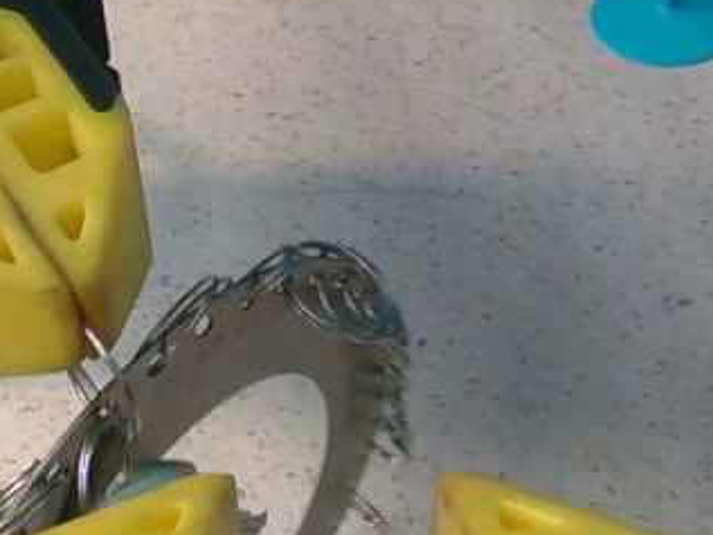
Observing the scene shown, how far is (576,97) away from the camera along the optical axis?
429mm

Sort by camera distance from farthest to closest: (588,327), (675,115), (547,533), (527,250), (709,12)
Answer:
(709,12) → (675,115) → (527,250) → (588,327) → (547,533)

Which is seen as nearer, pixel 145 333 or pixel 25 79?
pixel 25 79

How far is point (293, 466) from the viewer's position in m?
0.344

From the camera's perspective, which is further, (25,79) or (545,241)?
(545,241)

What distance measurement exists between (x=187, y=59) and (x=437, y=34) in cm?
14.2

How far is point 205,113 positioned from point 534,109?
0.562 ft

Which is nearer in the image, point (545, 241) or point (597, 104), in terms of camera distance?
point (545, 241)

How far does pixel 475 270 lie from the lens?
382 millimetres

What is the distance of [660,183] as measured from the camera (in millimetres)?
392

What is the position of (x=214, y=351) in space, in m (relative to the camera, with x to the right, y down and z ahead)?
(-0.023, 0.013, 0.142)

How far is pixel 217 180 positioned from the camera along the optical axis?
43.5cm

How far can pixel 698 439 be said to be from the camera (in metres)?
0.326

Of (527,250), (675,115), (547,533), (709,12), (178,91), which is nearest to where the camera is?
(547,533)

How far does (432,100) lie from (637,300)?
0.148 metres

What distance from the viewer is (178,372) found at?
5.44 inches

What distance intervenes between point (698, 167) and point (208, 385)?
312mm

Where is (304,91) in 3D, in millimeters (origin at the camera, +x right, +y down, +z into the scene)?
(-28, -94, 463)

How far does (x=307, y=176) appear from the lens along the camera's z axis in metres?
0.428

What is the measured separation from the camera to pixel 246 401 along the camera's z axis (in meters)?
0.363

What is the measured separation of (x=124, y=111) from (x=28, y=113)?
15 mm

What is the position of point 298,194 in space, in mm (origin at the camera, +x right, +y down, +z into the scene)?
(-28, -35, 422)
